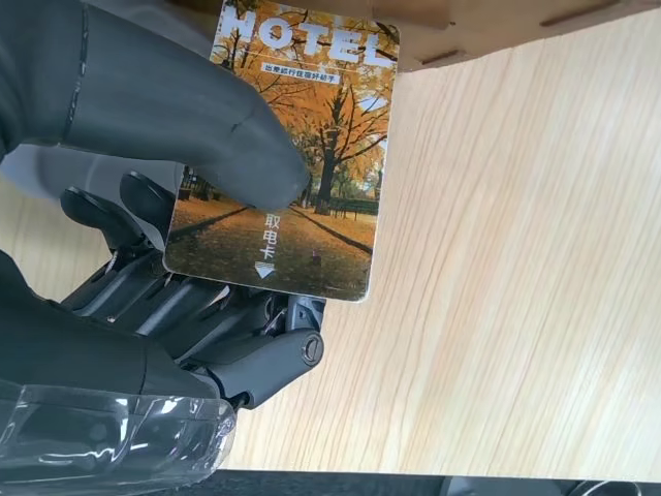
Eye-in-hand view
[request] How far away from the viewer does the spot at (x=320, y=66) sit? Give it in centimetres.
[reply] 13.6 cm
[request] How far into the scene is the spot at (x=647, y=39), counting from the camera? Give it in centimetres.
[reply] 25.8 cm
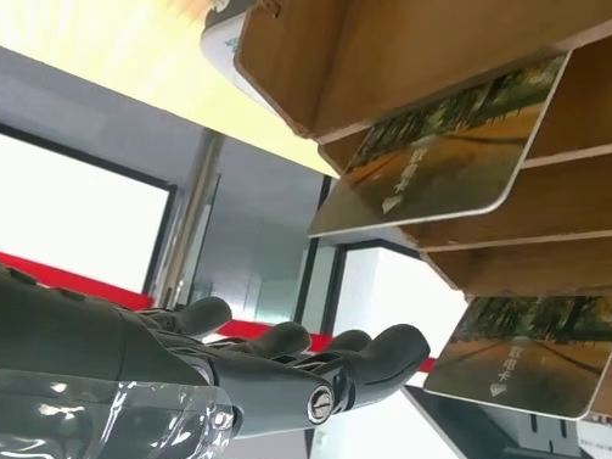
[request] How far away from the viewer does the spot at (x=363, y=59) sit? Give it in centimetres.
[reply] 14.7 cm
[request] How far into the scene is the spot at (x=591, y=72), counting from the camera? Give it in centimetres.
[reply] 11.4 cm
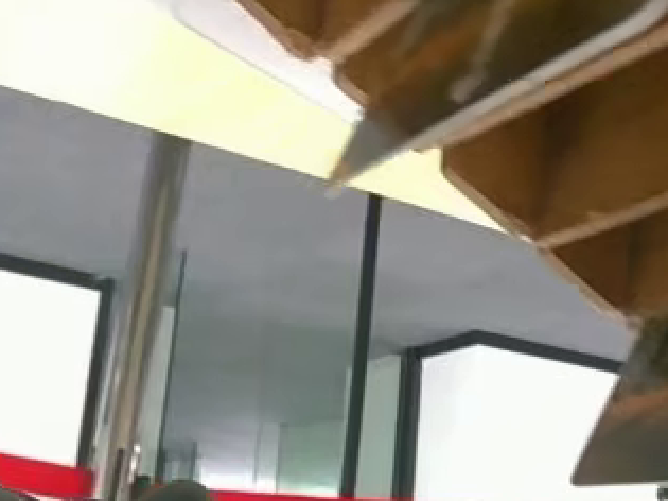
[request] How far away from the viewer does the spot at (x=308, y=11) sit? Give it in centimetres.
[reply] 15.8 cm
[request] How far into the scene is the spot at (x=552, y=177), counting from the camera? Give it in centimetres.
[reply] 17.3 cm
